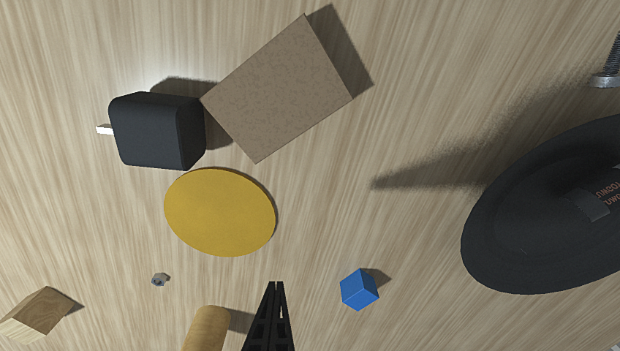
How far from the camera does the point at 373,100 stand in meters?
0.18

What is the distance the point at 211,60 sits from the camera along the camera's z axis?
0.16 metres

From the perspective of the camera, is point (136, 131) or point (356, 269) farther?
point (356, 269)

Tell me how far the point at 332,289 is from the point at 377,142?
0.18 meters

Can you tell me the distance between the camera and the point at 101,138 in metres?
0.19

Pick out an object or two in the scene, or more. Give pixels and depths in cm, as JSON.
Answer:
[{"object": "box", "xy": [278, 92], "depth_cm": 15.1}, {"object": "charger", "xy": [157, 129], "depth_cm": 14.4}, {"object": "nut", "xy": [159, 279], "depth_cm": 25.6}, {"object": "block", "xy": [358, 289], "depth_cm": 24.1}, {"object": "plate", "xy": [537, 224], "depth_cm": 22.8}, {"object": "coaster", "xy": [219, 212], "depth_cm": 21.8}]

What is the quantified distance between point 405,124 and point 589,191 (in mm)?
157

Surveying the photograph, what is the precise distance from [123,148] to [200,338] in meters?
0.22

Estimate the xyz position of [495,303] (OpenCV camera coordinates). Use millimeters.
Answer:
(223, 154, 290)

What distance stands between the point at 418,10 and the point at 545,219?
0.22 metres

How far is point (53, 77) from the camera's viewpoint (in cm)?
16.7

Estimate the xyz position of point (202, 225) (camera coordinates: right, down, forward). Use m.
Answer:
(-0.101, 0.047, 0.225)

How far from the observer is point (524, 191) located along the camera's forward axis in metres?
0.21

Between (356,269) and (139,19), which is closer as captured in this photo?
(139,19)

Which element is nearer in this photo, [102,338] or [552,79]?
[552,79]

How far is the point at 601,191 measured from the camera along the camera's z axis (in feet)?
0.61

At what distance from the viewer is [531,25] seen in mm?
155

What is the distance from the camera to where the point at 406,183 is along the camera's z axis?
21.0 cm
